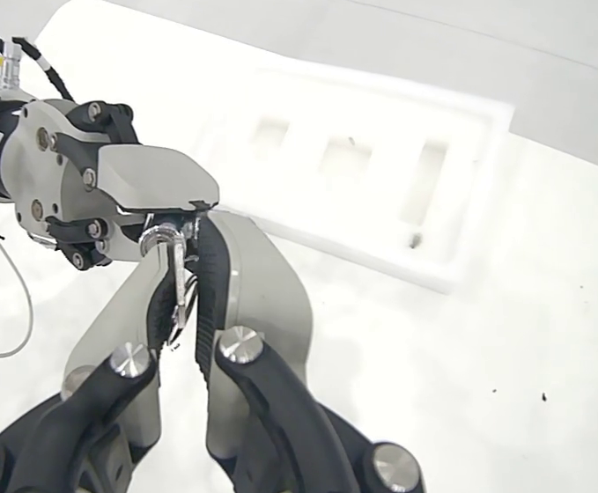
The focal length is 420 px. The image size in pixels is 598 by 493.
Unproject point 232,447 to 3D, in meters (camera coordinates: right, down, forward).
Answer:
(-0.015, 0.044, 0.091)

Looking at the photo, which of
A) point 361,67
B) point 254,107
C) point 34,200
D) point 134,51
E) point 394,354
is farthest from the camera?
point 361,67

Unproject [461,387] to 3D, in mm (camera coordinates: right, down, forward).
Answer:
(155, 138, 446)

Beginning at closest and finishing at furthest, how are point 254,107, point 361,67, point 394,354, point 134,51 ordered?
1. point 394,354
2. point 254,107
3. point 134,51
4. point 361,67

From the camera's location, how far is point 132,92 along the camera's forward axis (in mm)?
560

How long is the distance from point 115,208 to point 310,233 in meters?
0.276

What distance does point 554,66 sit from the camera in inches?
47.24

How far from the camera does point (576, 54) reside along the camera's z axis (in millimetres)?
1207

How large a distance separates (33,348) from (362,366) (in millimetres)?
389

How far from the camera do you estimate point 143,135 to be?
539 millimetres

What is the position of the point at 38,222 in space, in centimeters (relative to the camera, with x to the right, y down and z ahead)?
(-14.3, -1.3, 20.7)

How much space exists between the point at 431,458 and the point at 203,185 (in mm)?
369

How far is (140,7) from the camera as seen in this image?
135.1 centimetres

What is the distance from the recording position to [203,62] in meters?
0.562

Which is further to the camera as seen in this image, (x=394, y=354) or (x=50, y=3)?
(x=50, y=3)

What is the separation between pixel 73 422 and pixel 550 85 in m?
1.376

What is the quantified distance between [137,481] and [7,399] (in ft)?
0.637

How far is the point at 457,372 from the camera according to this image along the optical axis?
45.0cm

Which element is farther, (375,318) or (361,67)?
(361,67)

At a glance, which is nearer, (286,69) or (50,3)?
(286,69)

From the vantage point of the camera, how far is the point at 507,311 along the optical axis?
1.528 feet

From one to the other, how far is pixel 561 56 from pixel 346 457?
142.0 cm

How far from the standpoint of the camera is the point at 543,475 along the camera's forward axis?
42.1 cm
